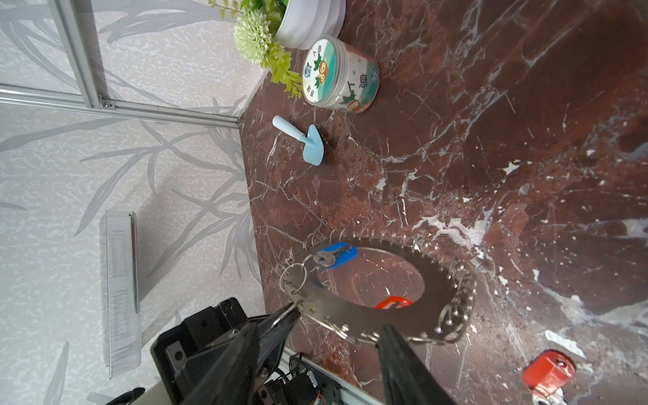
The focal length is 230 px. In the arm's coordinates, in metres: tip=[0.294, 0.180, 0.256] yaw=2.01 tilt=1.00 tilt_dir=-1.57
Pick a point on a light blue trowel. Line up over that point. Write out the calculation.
Light blue trowel: pixel (314, 148)
Going straight down, the gripper lands at: (504, 240)
Gap right in the picture ≈ -0.320 m
Gap up in the picture ≈ 0.119 m
Picture right, in the arm's axes = (cos(yaw), sin(yaw)) = (cos(2.01), sin(2.01)) = (-0.425, 0.905)
Picture up, in the arm's axes = (-sin(yaw), cos(yaw)) = (-0.905, -0.425)
Move = gap right * picture right + gap up * picture up = -0.320 * (-0.425, 0.905) + 0.119 * (-0.905, -0.425) = (0.028, -0.340) m
New position = tip + move = (0.294, 0.180) + (0.028, -0.340) = (0.322, -0.160) m
Length of the move = sqrt(0.028^2 + (-0.340)^2) = 0.341 m
Lined up to begin with (within 0.02 m)? 0.341 >= 0.02, so no
